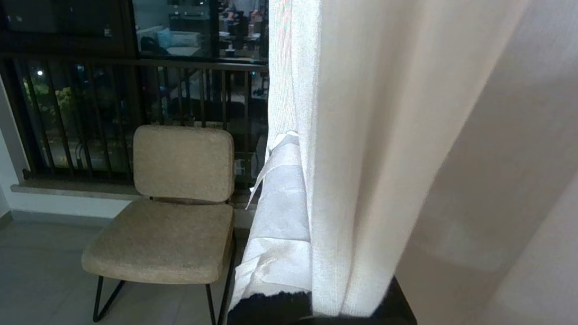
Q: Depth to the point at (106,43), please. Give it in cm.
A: 166.4 cm
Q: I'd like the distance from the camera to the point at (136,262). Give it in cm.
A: 134.1 cm
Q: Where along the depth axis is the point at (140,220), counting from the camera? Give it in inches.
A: 62.1 in
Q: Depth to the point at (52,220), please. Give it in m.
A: 1.988 m
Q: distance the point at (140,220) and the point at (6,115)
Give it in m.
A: 1.014 m
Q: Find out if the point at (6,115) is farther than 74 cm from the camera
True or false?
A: true
